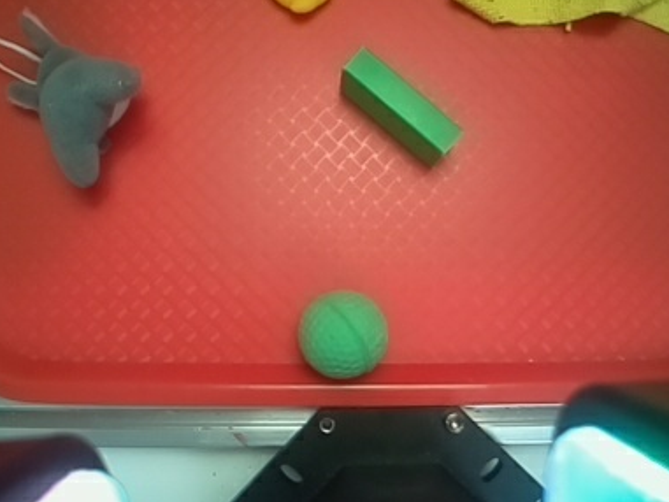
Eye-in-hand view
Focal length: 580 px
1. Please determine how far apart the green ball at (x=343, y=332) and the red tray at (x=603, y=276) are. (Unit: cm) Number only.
13.4
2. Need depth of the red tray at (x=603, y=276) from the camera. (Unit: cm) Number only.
27.9
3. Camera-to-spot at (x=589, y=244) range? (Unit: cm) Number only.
28.0
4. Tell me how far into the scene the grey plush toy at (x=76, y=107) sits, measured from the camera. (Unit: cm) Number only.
24.8
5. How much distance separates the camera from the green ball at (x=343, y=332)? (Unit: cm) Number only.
24.5
